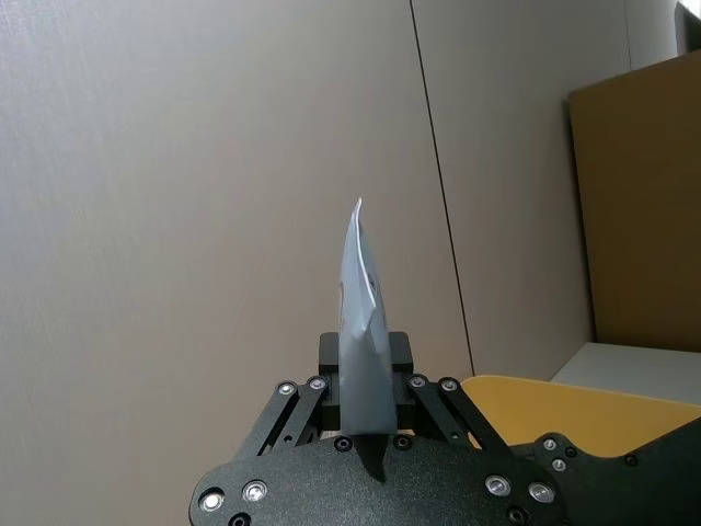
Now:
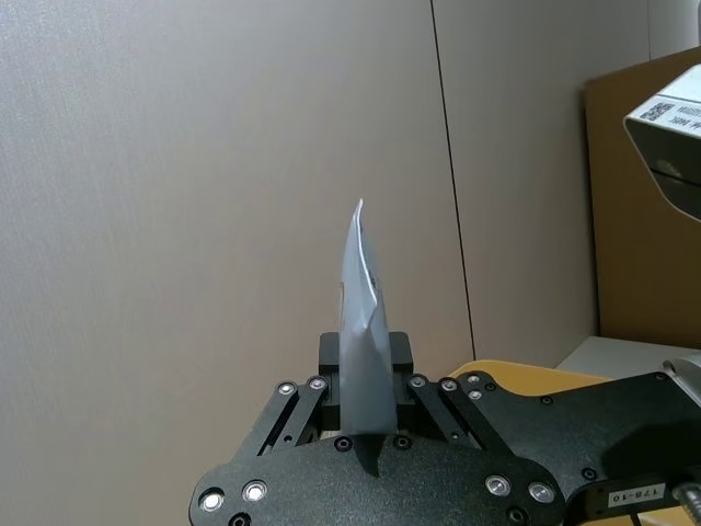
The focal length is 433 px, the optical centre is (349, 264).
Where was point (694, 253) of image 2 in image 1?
[685, 256]
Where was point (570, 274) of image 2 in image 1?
[563, 281]
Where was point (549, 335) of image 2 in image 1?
[546, 343]
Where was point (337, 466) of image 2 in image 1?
on the gripper
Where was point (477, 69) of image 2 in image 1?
[463, 81]
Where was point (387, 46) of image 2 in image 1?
[373, 61]
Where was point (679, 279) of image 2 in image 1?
[672, 283]
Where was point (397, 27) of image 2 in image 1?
[382, 43]
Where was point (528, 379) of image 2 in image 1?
[527, 388]
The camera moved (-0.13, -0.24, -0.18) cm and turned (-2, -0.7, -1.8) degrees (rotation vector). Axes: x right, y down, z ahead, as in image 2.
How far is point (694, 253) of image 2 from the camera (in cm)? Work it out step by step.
Same point in image 1: (685, 256)
Lens distortion: small
With the camera's turn undone = (685, 256) rotated by (2, 0.7, 1.8) degrees = (694, 251)
Disparity in y = 251 - 253 = -2 px, too small to triangulate
Estimated depth ~ 73.7 cm
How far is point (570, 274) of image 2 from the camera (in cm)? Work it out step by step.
Same point in image 1: (563, 281)
Lens distortion: small
With the camera's turn undone = (563, 281) rotated by (2, 0.7, 1.8) degrees = (569, 273)
Disparity in x = 569 - 570 = -1 px, too small to triangulate
Estimated depth ~ 81.0 cm
